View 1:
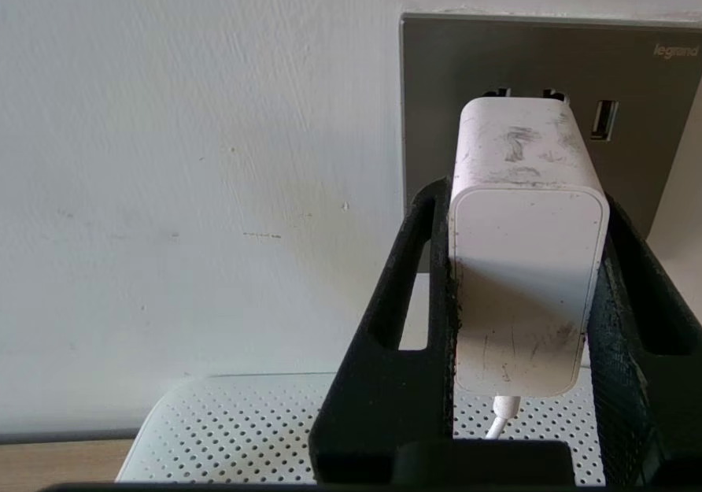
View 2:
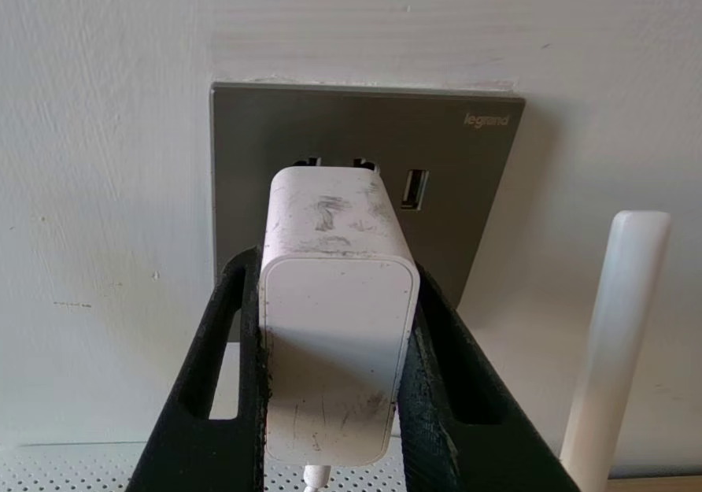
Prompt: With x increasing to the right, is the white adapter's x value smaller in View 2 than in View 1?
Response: Yes

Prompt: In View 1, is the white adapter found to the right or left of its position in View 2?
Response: Right

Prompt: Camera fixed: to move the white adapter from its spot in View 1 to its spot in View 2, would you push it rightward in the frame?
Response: No

